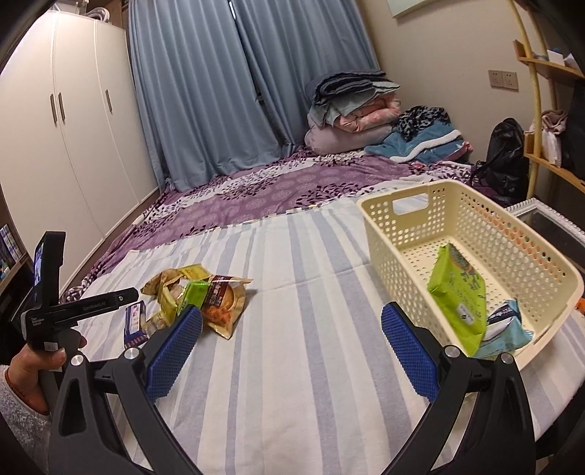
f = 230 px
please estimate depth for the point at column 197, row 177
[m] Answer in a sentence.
The point at column 197, row 177 sits about 1.484 m away.
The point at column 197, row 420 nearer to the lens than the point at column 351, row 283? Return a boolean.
True
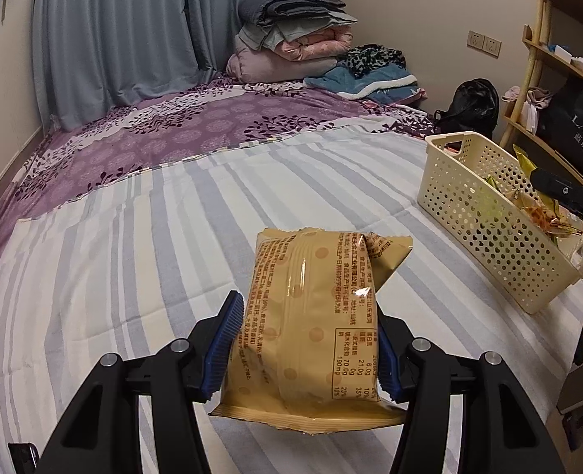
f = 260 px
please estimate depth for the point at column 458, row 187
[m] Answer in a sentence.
The point at column 458, row 187 sits about 0.276 m away.
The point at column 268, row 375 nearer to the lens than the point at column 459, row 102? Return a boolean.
True
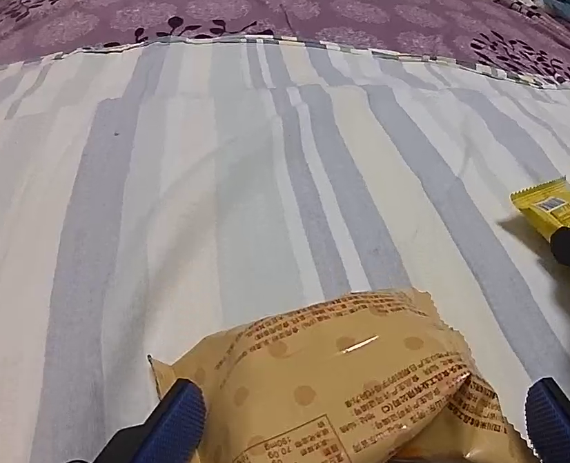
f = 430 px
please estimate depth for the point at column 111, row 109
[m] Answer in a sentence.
The point at column 111, row 109 sits about 0.266 m away.
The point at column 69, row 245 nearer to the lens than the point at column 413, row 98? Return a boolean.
True
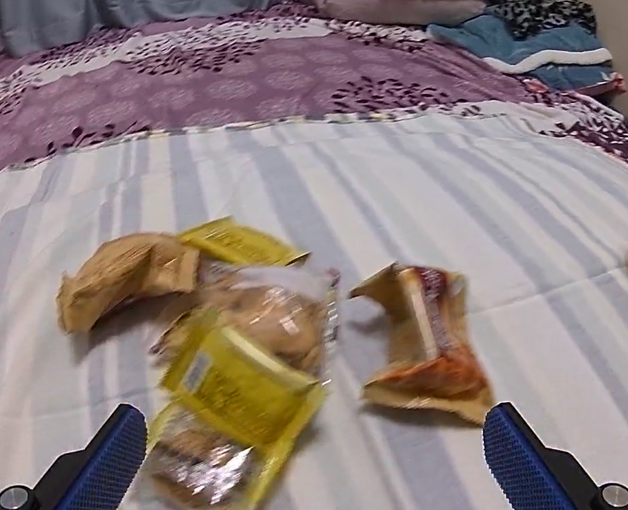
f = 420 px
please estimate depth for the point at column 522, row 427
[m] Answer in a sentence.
The point at column 522, row 427 sits about 0.090 m away.
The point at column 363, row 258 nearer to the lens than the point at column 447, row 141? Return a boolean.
True
